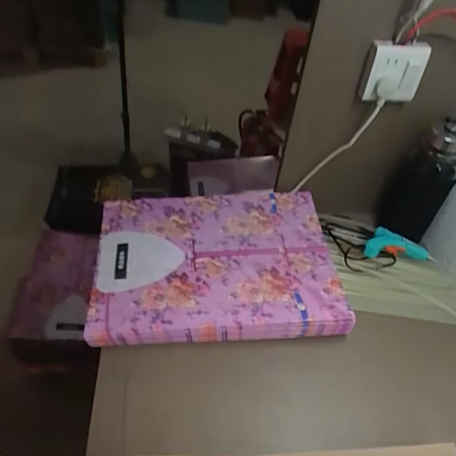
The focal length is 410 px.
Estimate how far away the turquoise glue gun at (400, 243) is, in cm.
76.0
